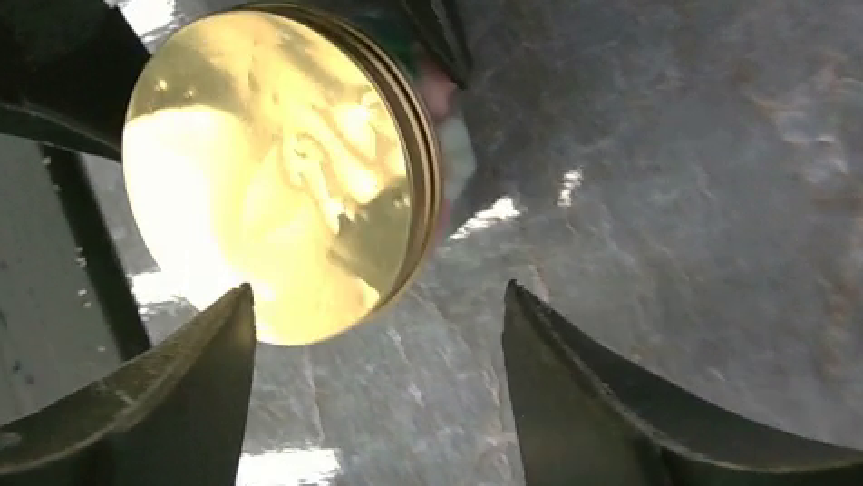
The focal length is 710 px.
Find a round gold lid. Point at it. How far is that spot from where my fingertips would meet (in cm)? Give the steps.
Where the fingertips would meet: pixel (379, 314), depth ≈ 14.9 cm
Round gold lid: pixel (269, 158), depth ≈ 16.6 cm
Ahead = object depth − fingertip depth = 16.6 − 14.9 = 1.7 cm
Right of the fingertips ≈ -2.6 cm
Down from the fingertips ≈ -3.4 cm
Straight-line distance = √(ahead² + right² + down²) = √(1.7² + (-2.6)² + (-3.4)²) = 4.6 cm
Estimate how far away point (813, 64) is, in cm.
17.6
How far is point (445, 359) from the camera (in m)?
0.241
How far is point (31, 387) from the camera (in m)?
0.330
